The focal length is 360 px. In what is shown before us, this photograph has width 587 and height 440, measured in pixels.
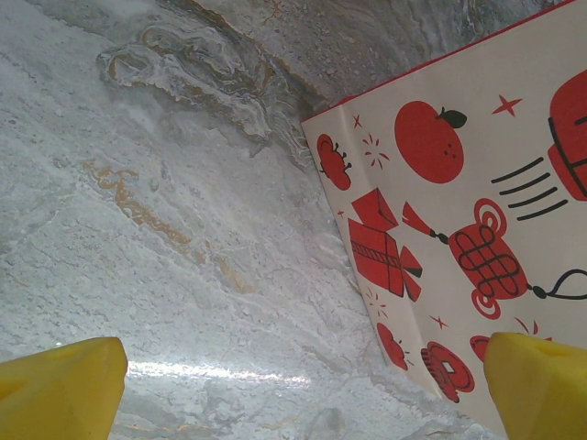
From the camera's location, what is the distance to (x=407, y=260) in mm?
204

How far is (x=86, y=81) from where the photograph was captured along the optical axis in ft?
0.629

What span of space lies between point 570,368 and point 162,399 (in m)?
0.219

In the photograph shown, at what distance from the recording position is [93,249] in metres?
0.198

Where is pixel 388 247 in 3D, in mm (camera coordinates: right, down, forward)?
(54, 16, 216)

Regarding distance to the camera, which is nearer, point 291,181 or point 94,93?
point 94,93

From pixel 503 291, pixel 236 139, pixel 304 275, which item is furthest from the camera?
pixel 304 275

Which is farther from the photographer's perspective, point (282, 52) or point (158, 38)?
point (282, 52)

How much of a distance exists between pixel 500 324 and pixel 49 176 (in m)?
0.235

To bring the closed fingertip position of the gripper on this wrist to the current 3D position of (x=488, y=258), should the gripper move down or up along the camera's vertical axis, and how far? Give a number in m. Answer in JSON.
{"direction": "up", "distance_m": 0.019}

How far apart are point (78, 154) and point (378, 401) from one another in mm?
281

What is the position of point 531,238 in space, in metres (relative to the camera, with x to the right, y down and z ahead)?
(0.086, 0.007, 0.132)

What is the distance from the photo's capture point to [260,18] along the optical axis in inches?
9.11

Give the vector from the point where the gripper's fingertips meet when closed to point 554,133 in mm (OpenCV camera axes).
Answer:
(79, -62, 18)

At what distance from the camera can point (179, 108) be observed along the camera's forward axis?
21.3cm

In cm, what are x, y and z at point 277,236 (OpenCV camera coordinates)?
(-1.4, 1.1, 24.6)

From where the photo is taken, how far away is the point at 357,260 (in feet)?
0.857

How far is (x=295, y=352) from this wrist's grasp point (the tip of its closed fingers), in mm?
176

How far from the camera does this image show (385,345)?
27.9cm

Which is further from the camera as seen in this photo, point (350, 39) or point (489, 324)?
point (350, 39)

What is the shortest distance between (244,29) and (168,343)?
0.202 m

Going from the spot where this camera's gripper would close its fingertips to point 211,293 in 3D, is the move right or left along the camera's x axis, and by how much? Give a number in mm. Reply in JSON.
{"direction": "left", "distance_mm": 56}

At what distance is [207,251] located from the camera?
0.226 metres

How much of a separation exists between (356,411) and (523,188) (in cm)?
23.1

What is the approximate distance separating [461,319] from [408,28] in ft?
0.748

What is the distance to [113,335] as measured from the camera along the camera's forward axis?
205 mm

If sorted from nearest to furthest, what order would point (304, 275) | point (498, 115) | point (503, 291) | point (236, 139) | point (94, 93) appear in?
point (498, 115) < point (503, 291) < point (94, 93) < point (236, 139) < point (304, 275)
